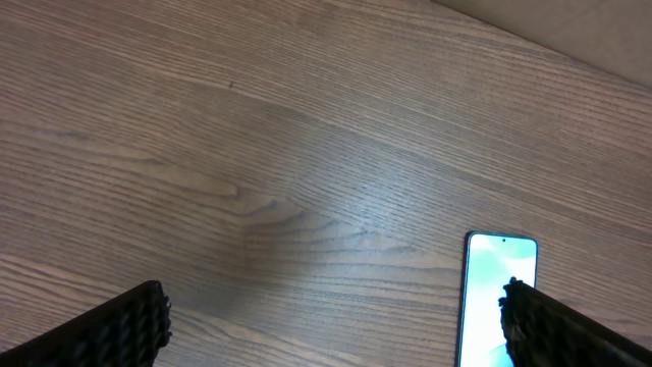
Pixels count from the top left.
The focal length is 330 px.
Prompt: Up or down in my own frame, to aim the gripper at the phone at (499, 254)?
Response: down

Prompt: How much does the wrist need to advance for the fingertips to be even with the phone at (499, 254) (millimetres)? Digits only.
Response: 198

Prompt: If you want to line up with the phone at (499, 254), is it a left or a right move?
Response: right

